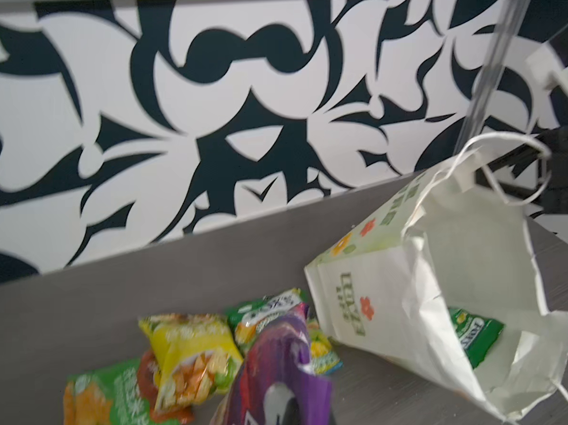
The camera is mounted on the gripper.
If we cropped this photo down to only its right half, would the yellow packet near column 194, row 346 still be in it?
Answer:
No.
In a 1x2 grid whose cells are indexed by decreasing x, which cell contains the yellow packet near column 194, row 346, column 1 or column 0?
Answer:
Column 1.
